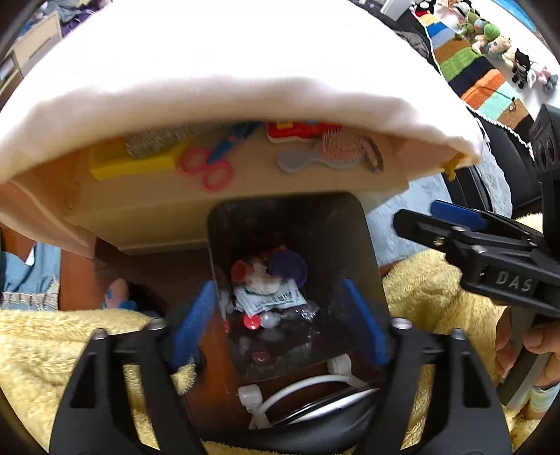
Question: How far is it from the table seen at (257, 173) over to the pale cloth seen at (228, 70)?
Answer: roughly 160 millimeters

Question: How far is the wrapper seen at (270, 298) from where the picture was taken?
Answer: roughly 366 millimeters

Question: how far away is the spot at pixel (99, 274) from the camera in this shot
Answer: roughly 341 millimeters

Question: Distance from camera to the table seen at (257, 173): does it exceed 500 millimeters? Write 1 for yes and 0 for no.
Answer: 0

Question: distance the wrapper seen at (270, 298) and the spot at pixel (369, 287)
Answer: roughly 180 millimeters

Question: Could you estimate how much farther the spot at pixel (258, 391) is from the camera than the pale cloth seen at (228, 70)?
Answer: roughly 250 millimeters

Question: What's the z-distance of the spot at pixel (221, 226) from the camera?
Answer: roughly 241 millimeters

